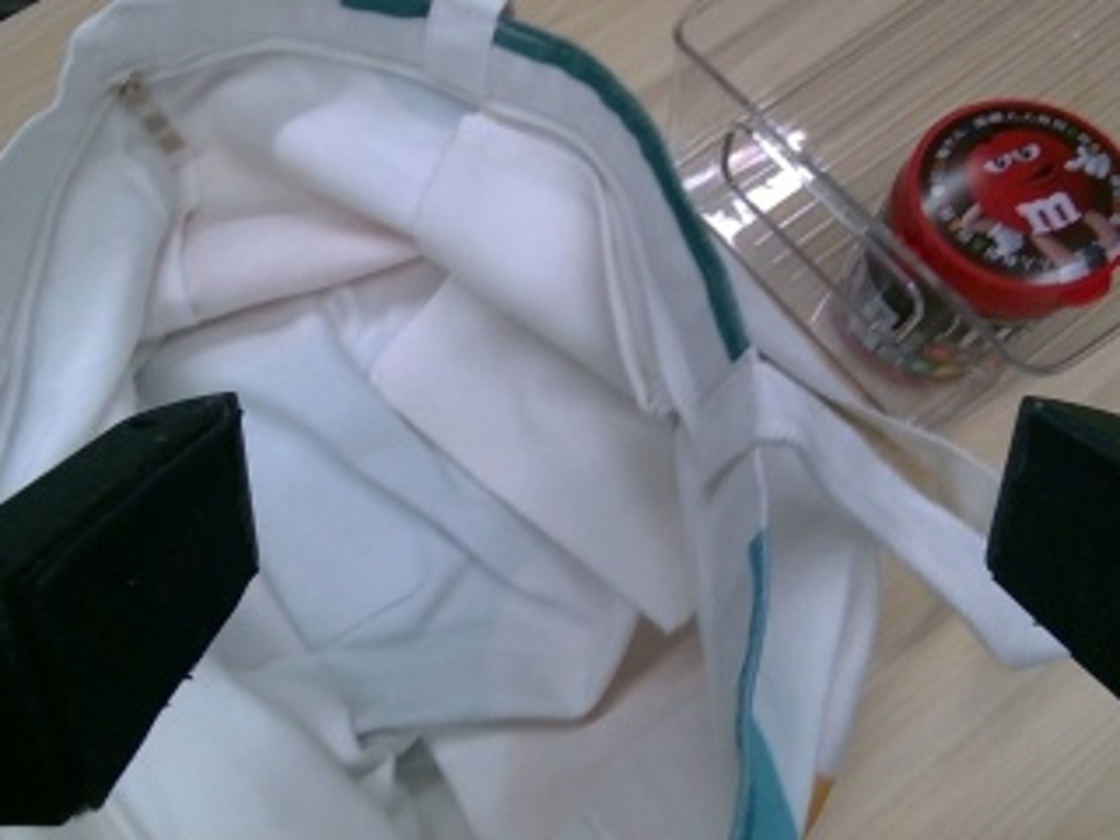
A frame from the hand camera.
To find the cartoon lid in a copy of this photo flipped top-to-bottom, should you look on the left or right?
right
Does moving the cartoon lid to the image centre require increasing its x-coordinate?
no
